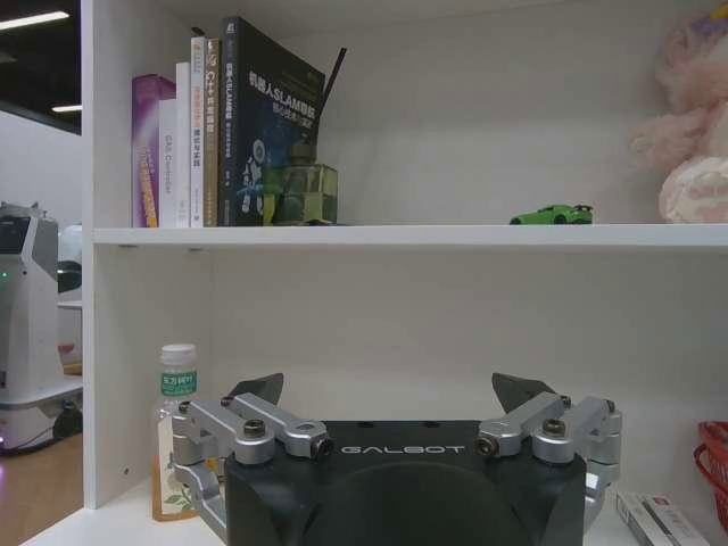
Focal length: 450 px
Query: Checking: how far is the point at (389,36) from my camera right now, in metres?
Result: 0.663
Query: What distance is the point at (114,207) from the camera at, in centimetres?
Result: 55.9
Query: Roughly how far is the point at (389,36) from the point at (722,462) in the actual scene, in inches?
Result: 27.0
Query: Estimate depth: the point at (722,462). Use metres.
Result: 0.478
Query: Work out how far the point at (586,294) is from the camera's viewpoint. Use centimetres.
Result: 60.0
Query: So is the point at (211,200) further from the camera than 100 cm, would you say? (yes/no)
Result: no
